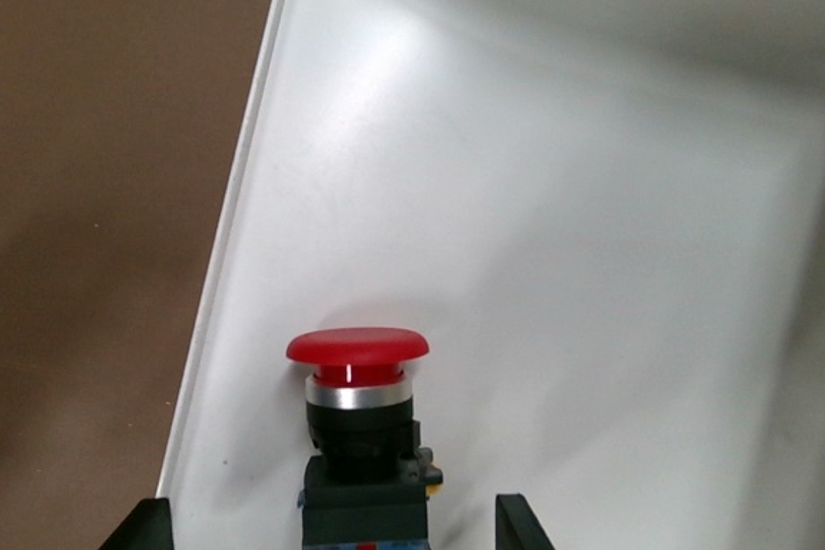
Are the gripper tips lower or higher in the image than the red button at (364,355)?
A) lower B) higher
A
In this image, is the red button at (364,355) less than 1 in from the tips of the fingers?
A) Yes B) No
B
